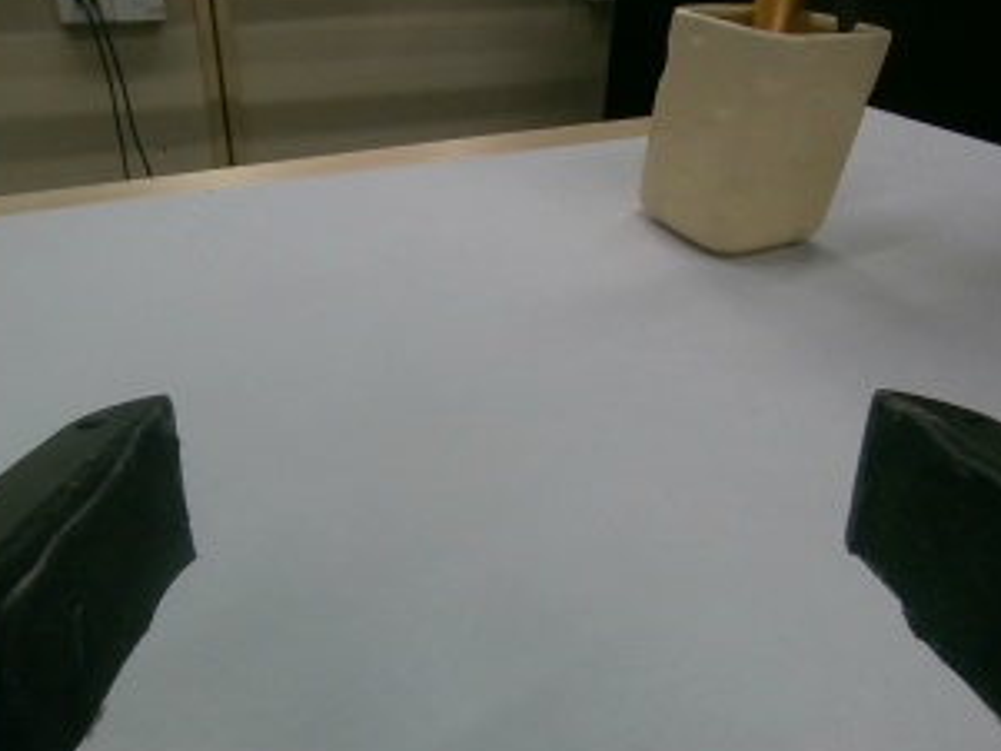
gripper opening for the cup: 10 cm
viewer distance to the cup: 33 cm
